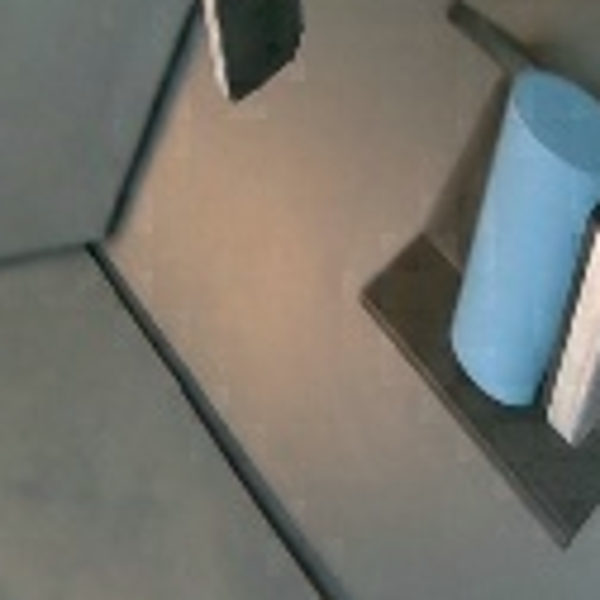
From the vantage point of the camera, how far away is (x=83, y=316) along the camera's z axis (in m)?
0.465

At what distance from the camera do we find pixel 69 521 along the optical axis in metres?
0.413

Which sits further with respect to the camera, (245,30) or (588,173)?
(588,173)

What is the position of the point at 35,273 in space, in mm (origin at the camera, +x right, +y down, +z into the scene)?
(-163, -12, 479)

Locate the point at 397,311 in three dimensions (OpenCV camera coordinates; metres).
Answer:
(0.043, 0.004, 0.326)

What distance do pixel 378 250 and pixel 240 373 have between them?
0.340 feet

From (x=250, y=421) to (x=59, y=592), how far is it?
120 millimetres

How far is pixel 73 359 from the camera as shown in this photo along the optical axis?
0.453m

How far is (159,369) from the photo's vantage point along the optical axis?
1.465ft

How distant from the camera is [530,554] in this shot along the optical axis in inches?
12.86

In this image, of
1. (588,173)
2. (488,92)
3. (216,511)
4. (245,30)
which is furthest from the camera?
(216,511)

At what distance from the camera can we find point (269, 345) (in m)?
0.409

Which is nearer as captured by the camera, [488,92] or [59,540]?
[488,92]

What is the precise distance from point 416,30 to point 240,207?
123 millimetres

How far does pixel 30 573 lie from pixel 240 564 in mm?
111

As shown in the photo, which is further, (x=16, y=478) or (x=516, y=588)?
(x=16, y=478)

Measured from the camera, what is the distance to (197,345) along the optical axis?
44.0 centimetres

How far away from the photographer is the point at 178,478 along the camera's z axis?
1.373ft

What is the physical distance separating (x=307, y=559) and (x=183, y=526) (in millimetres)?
69

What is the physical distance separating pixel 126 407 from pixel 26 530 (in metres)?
0.073

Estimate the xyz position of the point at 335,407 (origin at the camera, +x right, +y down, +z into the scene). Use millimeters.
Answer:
(19, 42, 386)

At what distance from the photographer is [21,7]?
420 mm

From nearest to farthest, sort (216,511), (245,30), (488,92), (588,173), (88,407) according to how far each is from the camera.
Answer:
(245,30)
(588,173)
(488,92)
(216,511)
(88,407)
